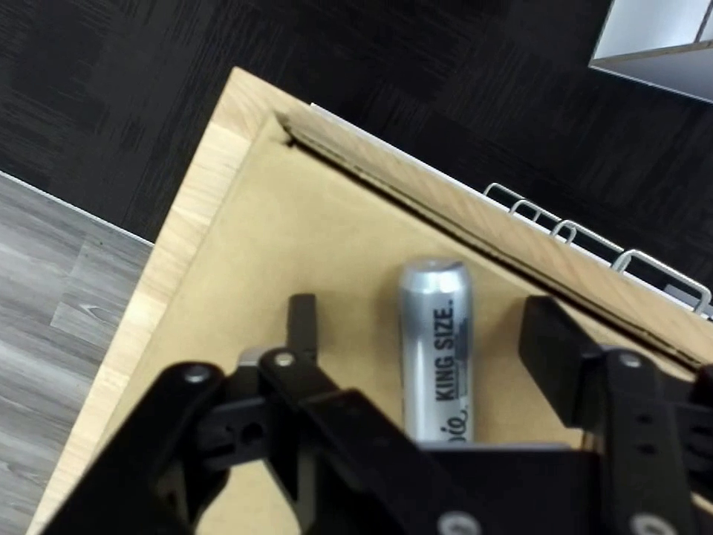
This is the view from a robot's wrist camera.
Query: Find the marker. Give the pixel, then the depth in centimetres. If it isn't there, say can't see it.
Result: (437,357), 15 cm
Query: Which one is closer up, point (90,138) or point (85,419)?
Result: point (85,419)
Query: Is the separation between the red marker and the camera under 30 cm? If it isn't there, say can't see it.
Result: can't see it
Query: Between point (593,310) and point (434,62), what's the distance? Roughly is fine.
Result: approximately 99 cm
